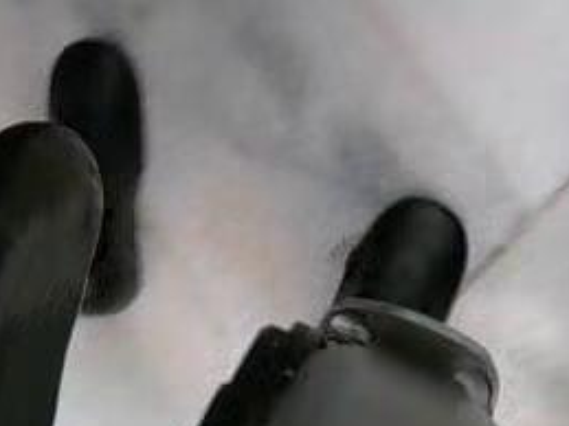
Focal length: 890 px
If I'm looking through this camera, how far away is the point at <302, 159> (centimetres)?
58.1
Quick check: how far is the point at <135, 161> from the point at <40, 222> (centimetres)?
51.5
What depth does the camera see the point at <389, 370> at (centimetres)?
27.0
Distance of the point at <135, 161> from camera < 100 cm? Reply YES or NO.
YES
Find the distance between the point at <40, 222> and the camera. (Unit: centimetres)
8.2
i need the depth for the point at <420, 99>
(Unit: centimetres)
56.7
